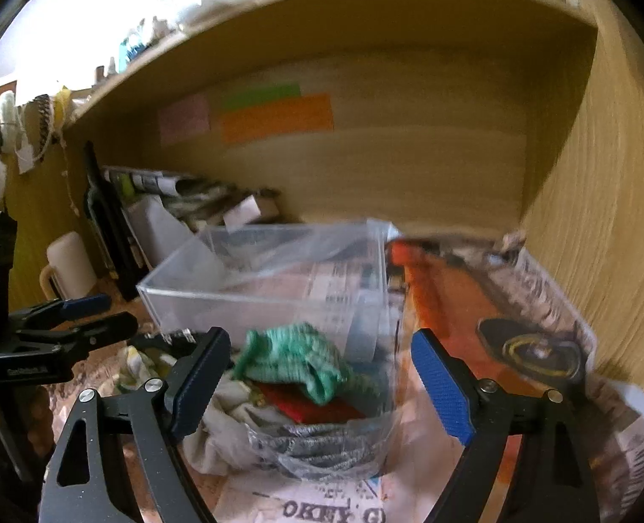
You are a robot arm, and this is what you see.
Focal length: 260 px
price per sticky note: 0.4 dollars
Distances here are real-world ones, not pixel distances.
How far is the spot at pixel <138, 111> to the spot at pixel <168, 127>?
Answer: The vector from the spot at pixel <138, 111> to the spot at pixel <168, 127> has a length of 9.0 cm.
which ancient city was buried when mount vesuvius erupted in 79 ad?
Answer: pompeii was buried by that eruption, along with nearby towns like herculaneum.
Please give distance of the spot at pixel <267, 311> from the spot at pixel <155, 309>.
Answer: The real-world distance between the spot at pixel <267, 311> and the spot at pixel <155, 309> is approximately 14.6 cm.
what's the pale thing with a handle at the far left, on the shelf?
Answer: a mug
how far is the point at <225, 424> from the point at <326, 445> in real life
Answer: Between the point at <326, 445> and the point at <225, 424>, the distance is 6.3 cm.
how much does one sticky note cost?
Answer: each sticky note costs 0.4 dollars.
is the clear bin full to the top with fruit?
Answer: no, it isn't
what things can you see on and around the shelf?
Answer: a clear bin, crumpled cloths, newspaper, a mug, a dark bottle, sticky notes and black grippers
